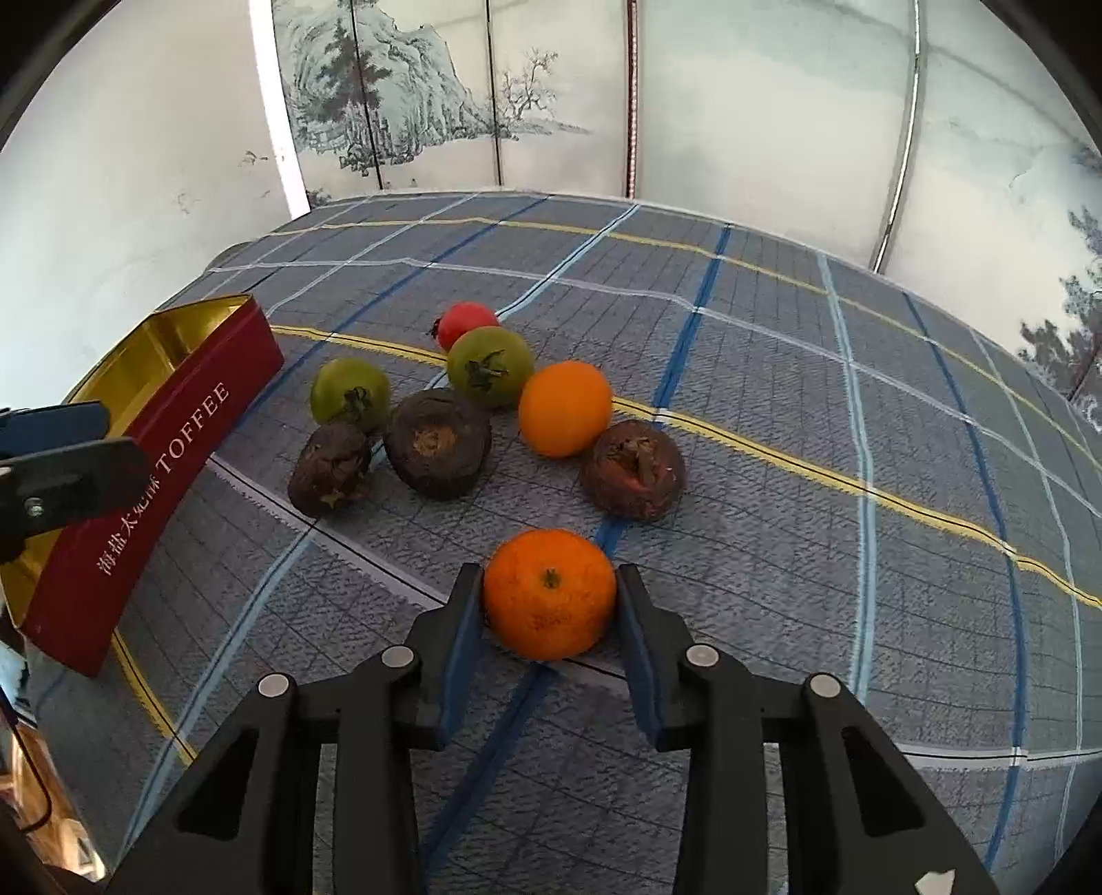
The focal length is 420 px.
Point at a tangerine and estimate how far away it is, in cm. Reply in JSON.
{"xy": [549, 593], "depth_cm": 9.9}
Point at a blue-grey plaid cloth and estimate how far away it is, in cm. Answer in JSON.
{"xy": [791, 412], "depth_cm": 17.9}
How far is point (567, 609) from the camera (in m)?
0.10
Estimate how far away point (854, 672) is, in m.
0.10
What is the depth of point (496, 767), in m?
0.09
